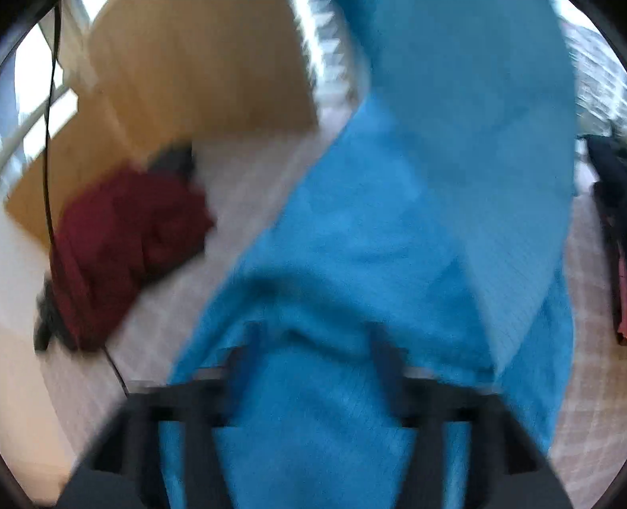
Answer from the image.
what is distance of the dark red garment located at x=126, y=244 to the camera
Answer in millimetres. A rough figure will do. 206
What depth would a depth sensor at the camera report for point x=276, y=307 in millimetres? A rough figure will do. 175
How far does the camera sit from point x=243, y=289 in millimetres? A rough figure will do. 174
From this vantage point, how far off is point x=227, y=231 in millimetres? A rough figure will do. 249
Which one is deeper in the image, point x=125, y=257 or point x=395, y=302? point x=125, y=257
please estimate depth for point x=420, y=280
Answer in millimetres. A rough figure will do. 159
Depth estimate for point x=282, y=234, please. Answer in millimetres. A rough figure will do. 193
Give an estimate of the distance between point x=243, y=289 and the dark red garment located at x=126, y=244. Answer in millimetres. A rough figure will do. 157
